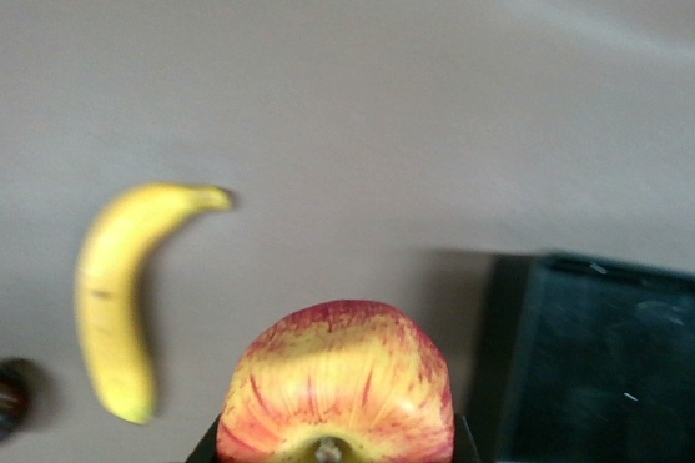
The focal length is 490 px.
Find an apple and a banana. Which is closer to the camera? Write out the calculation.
Apple: at (335, 428), depth ≈ 12.1 cm
Banana: at (149, 212), depth ≈ 34.1 cm
Depths: 12.1 < 34.1
Closer to the camera: apple
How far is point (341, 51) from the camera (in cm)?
37.4
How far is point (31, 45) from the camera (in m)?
0.351
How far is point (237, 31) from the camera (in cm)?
36.4
